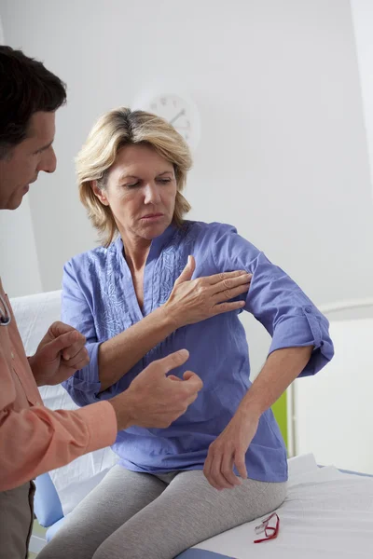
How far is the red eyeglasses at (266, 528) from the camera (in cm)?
146.4
